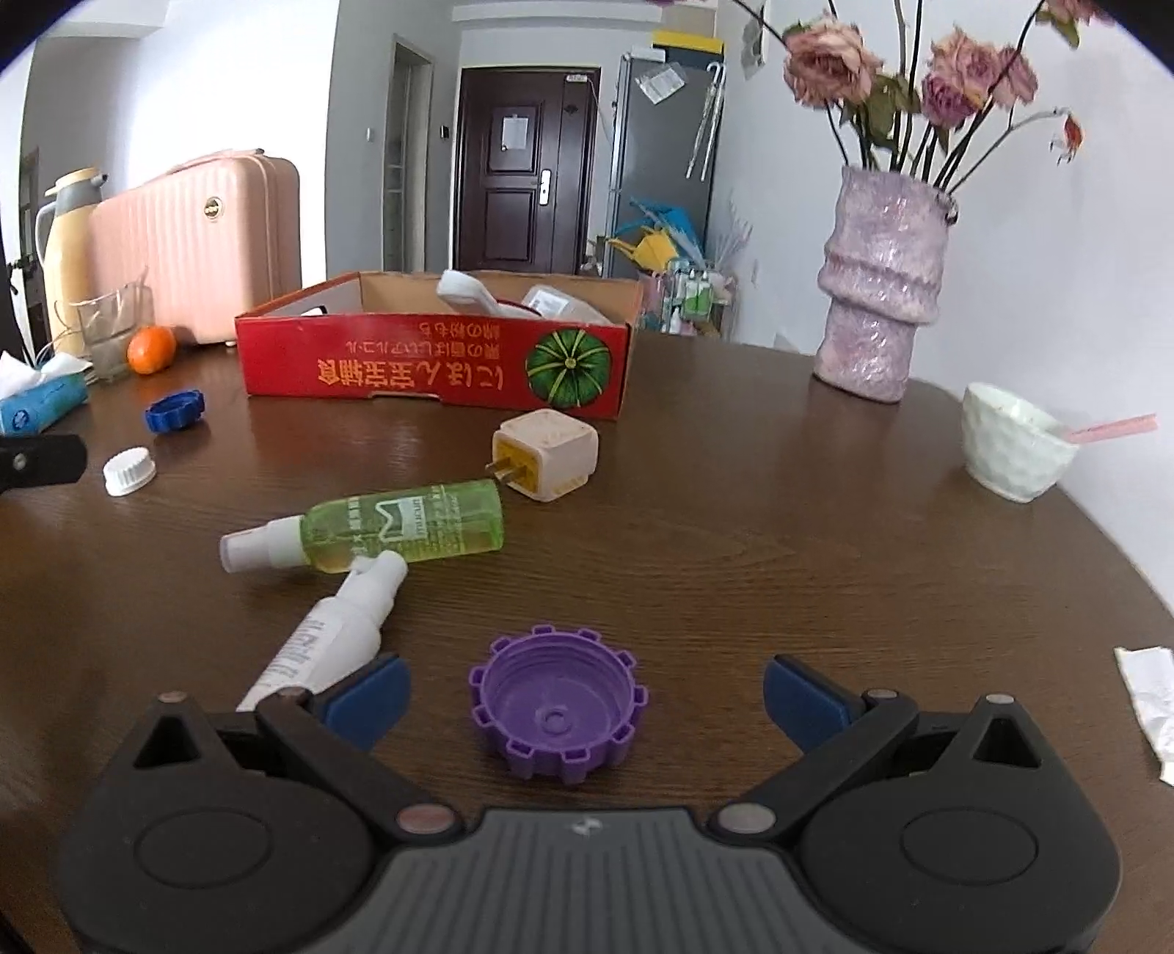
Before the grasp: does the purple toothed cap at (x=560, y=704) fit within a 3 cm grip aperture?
Nope
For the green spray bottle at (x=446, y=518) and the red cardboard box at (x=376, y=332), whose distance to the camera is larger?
red cardboard box
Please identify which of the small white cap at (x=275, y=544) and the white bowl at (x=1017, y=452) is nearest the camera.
small white cap
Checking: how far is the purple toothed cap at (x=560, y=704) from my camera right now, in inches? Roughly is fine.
6
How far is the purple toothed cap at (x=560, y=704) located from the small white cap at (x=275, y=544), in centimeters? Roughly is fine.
14
